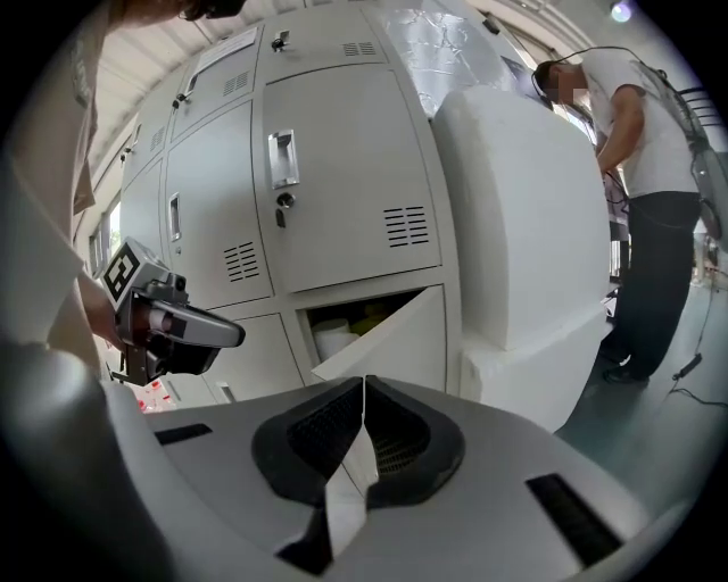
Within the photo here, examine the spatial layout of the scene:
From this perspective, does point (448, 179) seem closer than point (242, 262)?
No

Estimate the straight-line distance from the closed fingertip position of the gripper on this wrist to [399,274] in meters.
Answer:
0.195

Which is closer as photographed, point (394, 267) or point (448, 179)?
point (394, 267)

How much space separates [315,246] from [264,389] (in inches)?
12.98

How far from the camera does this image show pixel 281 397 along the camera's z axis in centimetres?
7.2

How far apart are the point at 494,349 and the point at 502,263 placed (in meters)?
0.161

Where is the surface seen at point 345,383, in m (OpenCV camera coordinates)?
(-0.013, 0.058, 0.099)

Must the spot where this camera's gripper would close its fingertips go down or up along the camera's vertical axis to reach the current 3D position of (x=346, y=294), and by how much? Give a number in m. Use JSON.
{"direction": "up", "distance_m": 0.046}

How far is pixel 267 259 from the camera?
0.876 ft

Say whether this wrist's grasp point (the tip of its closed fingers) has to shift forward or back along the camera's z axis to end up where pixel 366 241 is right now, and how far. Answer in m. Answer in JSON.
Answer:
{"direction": "forward", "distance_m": 0.150}

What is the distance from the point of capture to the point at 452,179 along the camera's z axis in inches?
11.73

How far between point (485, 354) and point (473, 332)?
7.1cm

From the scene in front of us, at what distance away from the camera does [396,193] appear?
0.808 ft

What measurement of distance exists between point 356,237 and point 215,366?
43.0cm

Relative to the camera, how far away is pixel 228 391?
323mm

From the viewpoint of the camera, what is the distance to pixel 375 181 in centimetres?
24.0

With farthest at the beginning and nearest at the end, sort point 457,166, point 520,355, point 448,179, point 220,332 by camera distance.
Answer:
point 448,179 > point 457,166 > point 520,355 > point 220,332

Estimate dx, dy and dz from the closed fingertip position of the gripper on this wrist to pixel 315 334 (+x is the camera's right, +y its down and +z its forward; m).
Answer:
(-0.105, 0.045, 0.262)

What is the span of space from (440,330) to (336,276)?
0.660 feet

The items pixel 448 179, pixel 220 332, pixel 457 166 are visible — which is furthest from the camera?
pixel 448 179

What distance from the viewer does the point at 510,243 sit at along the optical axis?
216 mm

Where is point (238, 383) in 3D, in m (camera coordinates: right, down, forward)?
(-0.296, 0.215, 0.317)

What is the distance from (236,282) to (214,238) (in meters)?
0.098

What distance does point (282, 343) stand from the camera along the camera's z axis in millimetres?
297

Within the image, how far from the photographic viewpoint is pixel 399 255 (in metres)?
0.264

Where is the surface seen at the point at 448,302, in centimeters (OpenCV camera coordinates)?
(14.6, 2.1, 28.7)

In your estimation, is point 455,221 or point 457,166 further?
point 455,221
